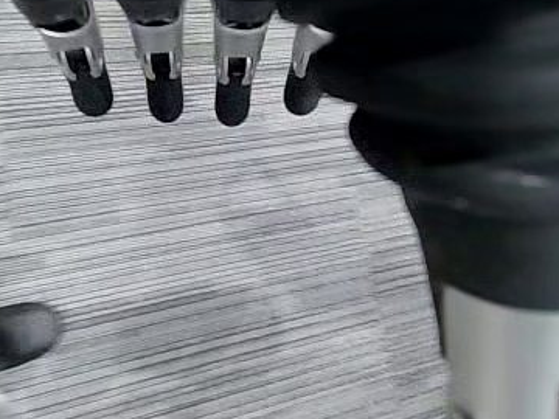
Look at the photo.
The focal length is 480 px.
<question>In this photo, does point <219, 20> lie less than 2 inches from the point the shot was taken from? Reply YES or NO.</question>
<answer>NO</answer>
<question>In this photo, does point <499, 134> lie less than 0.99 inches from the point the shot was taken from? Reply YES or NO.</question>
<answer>NO</answer>
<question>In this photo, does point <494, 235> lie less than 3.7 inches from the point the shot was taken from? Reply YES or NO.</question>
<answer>YES</answer>
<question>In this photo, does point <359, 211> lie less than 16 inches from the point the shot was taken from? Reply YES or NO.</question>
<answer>NO</answer>
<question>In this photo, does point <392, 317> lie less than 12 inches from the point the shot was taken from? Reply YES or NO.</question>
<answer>NO</answer>
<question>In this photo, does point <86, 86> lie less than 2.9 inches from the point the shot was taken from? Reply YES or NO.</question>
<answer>NO</answer>
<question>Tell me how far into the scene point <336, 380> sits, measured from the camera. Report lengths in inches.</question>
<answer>Around 26.1 inches</answer>
